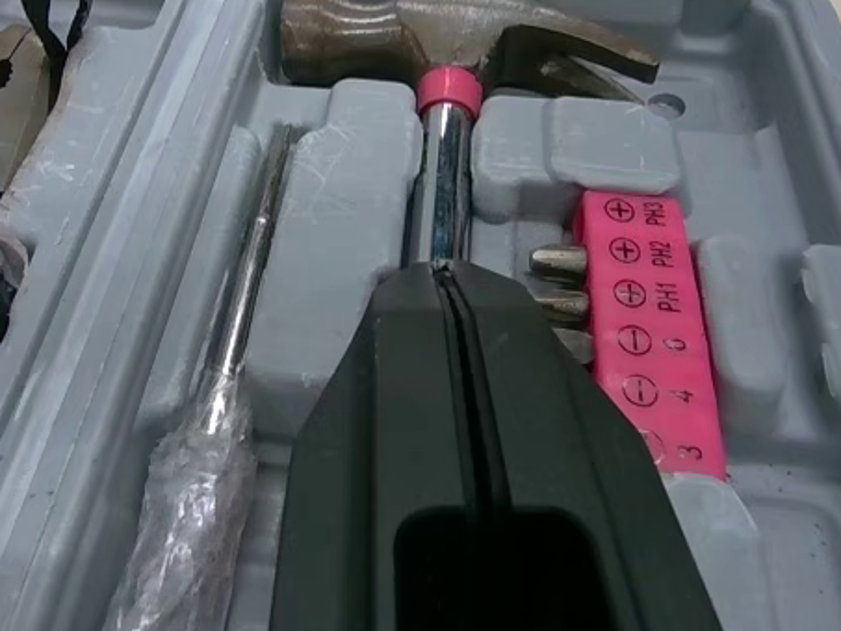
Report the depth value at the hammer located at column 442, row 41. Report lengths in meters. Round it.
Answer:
0.14m
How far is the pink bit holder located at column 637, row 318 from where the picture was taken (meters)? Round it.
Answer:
0.10m
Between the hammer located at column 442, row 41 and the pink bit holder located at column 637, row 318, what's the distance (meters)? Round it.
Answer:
0.07m
